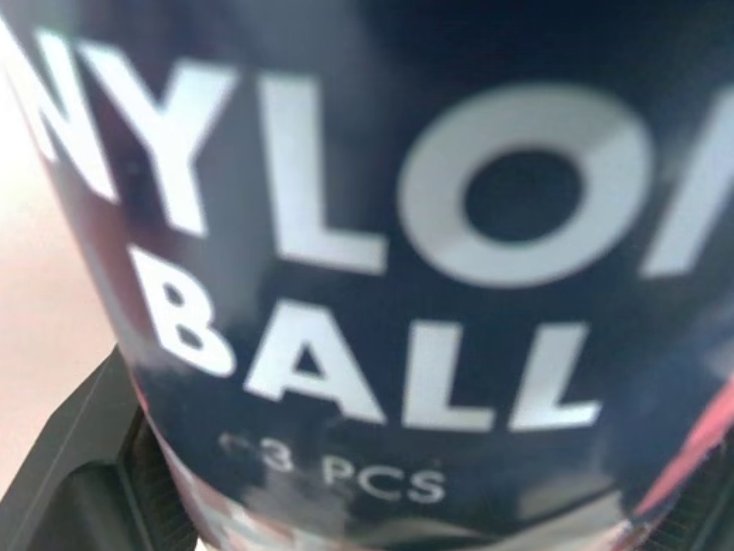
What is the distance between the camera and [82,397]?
6.3 cm

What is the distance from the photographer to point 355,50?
35 millimetres

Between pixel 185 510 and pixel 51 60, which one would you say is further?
pixel 185 510

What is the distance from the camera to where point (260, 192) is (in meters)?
0.04

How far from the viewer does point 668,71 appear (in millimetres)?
35

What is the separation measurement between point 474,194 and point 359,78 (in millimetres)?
11

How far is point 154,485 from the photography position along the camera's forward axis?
61mm

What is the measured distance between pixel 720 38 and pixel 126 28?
3.8 cm

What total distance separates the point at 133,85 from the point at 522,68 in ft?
0.09

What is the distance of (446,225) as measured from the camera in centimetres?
4.0

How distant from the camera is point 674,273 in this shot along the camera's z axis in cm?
4.3

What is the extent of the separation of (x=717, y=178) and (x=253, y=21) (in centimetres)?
3.3

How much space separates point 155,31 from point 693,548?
7.4cm

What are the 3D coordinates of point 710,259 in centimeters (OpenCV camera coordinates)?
(2.6, -0.1, 4.2)

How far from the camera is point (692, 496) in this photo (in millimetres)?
62

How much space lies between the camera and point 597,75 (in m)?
0.04

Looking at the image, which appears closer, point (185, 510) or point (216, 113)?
point (216, 113)

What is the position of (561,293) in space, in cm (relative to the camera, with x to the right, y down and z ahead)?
(1.5, 0.1, 4.3)

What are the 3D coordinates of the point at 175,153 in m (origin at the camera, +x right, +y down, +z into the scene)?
(-0.014, -0.009, 0.041)

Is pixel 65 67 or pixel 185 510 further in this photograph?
pixel 185 510
